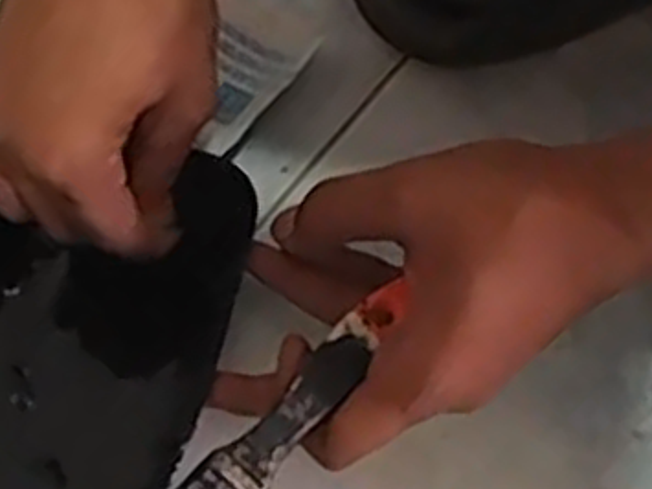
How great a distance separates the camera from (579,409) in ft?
1.709

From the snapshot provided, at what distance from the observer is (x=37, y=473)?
19.52 inches

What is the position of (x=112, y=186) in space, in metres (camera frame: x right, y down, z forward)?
(-0.075, -0.020, 0.425)

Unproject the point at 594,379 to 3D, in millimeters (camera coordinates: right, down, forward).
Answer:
(117, 59, 526)

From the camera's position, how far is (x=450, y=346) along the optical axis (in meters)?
0.407

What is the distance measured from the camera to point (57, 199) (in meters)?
0.421

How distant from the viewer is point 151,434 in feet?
1.654

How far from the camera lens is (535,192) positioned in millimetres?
401

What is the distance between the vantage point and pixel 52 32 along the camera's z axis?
402 mm

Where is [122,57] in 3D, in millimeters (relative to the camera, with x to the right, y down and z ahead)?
(-67, -61, 405)

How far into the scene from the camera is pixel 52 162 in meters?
0.403

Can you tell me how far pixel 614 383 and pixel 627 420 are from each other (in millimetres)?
17

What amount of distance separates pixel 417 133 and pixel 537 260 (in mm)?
182

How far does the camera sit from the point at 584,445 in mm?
515

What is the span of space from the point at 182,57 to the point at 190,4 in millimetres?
18
